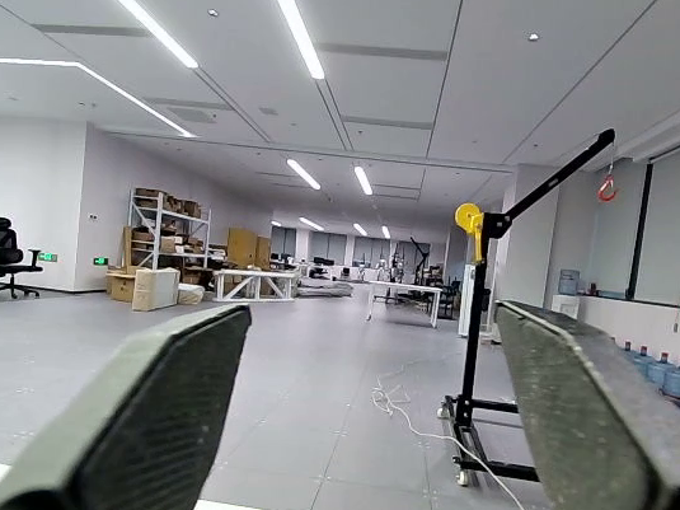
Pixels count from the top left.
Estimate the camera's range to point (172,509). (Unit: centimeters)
Approximately 6.3 cm
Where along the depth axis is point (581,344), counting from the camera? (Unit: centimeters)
Approximately 6.3 cm
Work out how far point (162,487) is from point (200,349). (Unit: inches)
Approximately 0.9 in
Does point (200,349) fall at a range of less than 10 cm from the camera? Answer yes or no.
Yes
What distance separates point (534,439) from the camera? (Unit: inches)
Approximately 2.8 in
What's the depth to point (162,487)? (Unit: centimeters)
Approximately 6.1 cm
